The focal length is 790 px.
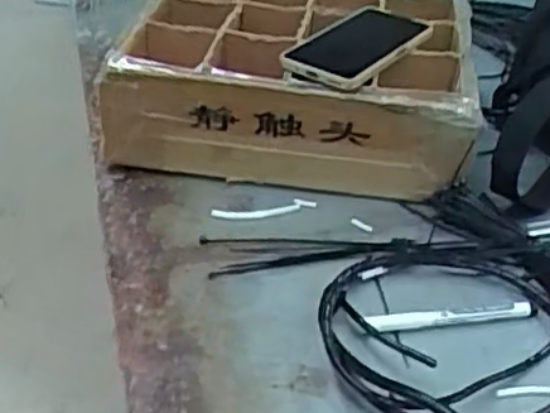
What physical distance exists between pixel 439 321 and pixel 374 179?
170 millimetres

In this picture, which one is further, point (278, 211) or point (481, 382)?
point (278, 211)

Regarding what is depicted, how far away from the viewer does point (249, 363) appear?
54.0 centimetres

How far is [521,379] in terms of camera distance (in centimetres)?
54.2

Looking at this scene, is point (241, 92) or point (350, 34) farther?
point (350, 34)

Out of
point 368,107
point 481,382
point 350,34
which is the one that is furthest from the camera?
point 350,34

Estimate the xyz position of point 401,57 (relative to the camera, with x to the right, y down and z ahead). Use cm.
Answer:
(11.9, -13.9, 73.6)

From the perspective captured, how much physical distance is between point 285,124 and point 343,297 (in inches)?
7.12

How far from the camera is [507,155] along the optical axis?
691 mm

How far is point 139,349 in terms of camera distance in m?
0.558

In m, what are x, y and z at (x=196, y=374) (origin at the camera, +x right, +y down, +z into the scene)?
(-0.053, 0.113, 0.532)

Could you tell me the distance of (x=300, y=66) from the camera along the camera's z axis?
0.668 metres

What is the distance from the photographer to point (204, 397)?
0.519 m

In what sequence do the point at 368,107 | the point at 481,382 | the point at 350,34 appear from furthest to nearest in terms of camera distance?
1. the point at 350,34
2. the point at 368,107
3. the point at 481,382

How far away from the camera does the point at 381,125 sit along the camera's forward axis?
678 millimetres

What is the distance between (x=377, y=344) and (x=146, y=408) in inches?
6.58

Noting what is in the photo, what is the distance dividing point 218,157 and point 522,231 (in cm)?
27.2

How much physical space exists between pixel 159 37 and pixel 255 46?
102 millimetres

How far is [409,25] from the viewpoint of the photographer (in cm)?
81.9

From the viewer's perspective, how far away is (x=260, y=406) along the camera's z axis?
0.511 meters

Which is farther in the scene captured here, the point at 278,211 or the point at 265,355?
the point at 278,211

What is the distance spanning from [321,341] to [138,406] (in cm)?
13.3

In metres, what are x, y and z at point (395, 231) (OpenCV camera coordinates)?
(0.103, 0.022, 0.675)
